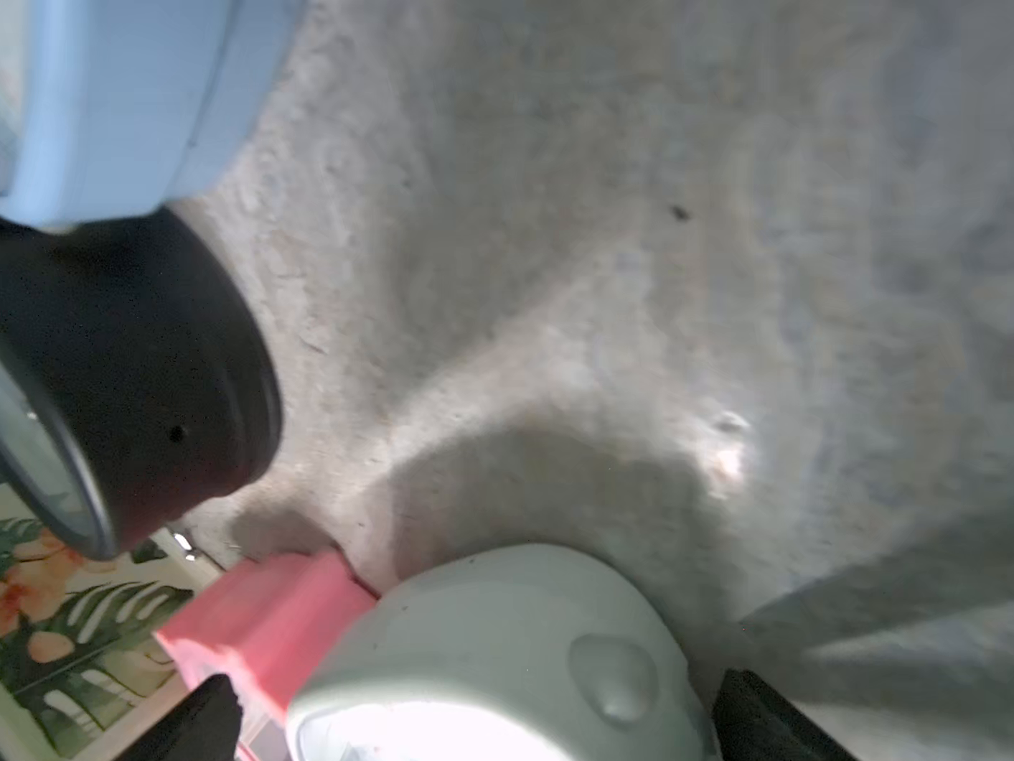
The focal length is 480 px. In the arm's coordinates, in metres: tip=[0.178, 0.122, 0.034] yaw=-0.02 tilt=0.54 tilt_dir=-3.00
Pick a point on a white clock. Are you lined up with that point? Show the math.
White clock: pixel (513, 672)
Spot straight below the gripper: (471, 701)
Offset right in the picture ≈ 0.010 m
Offset up in the picture ≈ 0.022 m
Picture right, in the arm's axes = (cos(yaw), sin(yaw)) = (cos(-0.02), sin(-0.02)) = (1.000, -0.020)
Picture up, in the arm's axes = (-sin(yaw), cos(yaw)) = (0.020, 1.000)
Move = offset right * picture right + offset up * picture up = 0.010 * (1.000, -0.020) + 0.022 * (0.020, 1.000) = (0.010, 0.022) m
Target = tip + move = (0.178, 0.122) + (0.010, 0.022) = (0.188, 0.144) m
Distance to move = sqrt(0.010^2 + 0.022^2) = 0.024 m
Lined up (within 0.02 m)? 0.024 >= 0.02, so no
